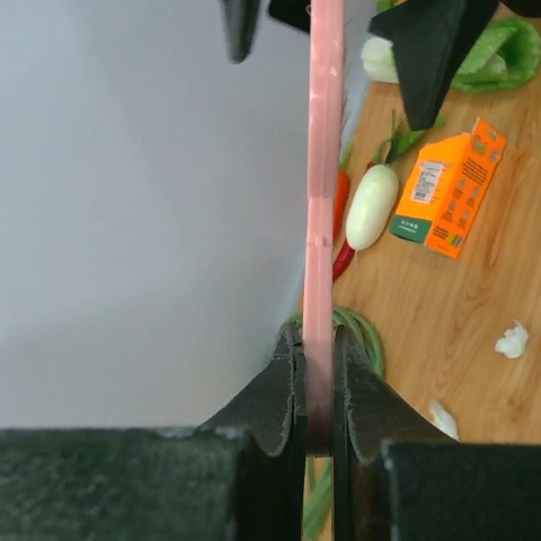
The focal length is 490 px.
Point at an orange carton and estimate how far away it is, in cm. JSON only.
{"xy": [452, 174], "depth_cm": 57.1}
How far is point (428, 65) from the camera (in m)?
0.227
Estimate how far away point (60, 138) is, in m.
0.626
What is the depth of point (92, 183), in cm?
65.8
